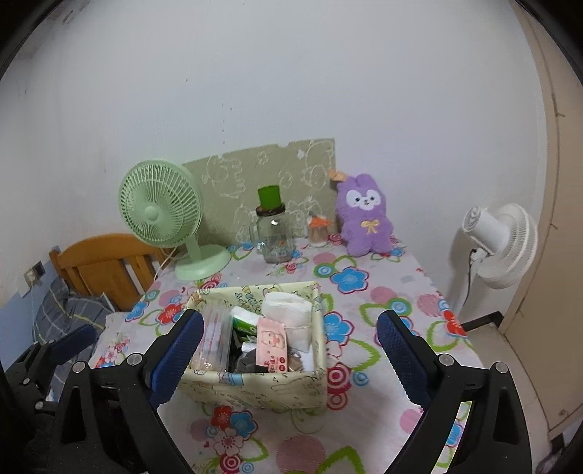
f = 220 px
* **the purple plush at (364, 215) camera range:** 52.3 cm
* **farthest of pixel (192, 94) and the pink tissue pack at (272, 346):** pixel (192, 94)
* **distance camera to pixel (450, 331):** 28.9 cm
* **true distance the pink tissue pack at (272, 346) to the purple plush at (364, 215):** 39.0 cm
